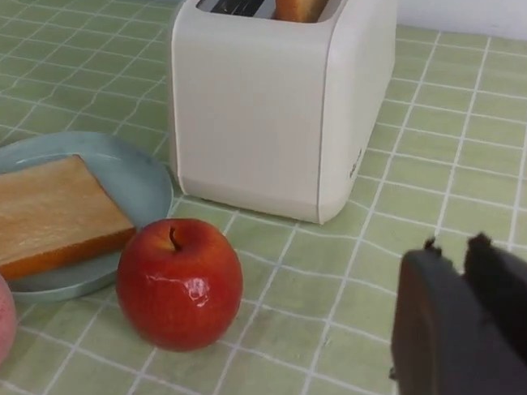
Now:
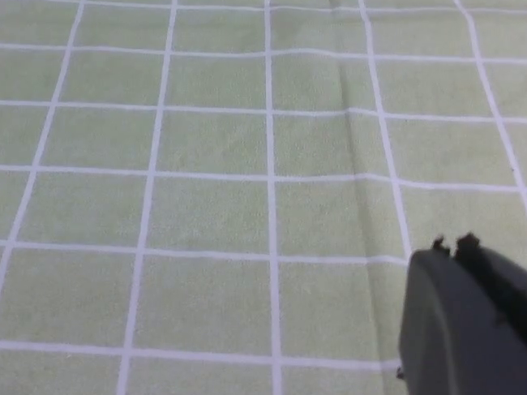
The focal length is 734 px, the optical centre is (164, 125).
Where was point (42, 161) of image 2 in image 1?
out of view
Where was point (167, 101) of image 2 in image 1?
out of view
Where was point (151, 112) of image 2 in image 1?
out of view
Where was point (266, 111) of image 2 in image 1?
out of view
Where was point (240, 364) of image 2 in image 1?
out of view
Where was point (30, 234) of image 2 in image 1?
out of view
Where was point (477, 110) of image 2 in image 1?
out of view
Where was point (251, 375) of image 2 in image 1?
out of view
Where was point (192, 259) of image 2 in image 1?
out of view
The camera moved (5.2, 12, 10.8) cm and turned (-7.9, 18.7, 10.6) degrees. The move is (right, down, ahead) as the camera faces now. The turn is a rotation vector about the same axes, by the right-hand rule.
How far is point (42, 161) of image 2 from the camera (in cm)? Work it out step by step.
In image 1: out of view, so can't triangulate
Estimated depth ≈ 29.8 cm
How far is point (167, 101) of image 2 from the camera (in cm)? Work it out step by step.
In image 1: out of view, so can't triangulate
Estimated depth ≈ 32.2 cm
